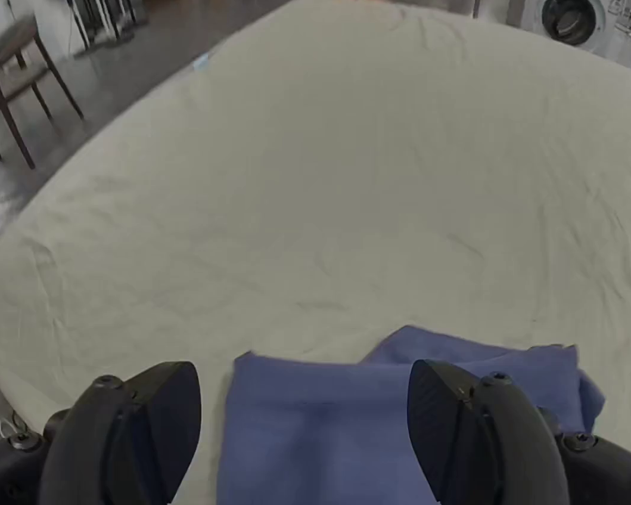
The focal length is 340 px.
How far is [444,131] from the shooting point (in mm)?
421

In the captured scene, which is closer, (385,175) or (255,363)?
(255,363)

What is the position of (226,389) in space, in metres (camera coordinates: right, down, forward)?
(-0.064, 0.102, 0.232)

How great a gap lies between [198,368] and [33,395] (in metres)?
0.166

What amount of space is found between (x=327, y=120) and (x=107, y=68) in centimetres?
287.5

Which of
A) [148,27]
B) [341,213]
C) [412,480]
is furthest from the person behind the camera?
[148,27]

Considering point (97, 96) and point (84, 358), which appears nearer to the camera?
point (84, 358)

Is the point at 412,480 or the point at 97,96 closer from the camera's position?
the point at 412,480

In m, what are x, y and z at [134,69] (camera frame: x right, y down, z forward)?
(-1.415, -1.393, 2.107)

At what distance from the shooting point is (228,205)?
1.127ft

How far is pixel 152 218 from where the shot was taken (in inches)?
13.07

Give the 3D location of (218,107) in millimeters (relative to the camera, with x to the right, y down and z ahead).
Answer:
(-149, -221, 470)

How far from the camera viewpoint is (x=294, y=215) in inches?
13.18

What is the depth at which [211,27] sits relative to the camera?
2514 mm

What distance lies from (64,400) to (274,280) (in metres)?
0.214

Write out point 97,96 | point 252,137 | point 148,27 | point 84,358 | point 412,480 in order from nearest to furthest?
point 412,480
point 84,358
point 252,137
point 97,96
point 148,27

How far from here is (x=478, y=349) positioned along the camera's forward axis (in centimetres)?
23.5

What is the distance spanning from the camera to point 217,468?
198 millimetres

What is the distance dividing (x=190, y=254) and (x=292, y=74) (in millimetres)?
394

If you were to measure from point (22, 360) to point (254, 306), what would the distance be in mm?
238

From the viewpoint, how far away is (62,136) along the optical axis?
1.662 m

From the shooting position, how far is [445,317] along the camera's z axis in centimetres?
27.4

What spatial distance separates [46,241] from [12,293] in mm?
75
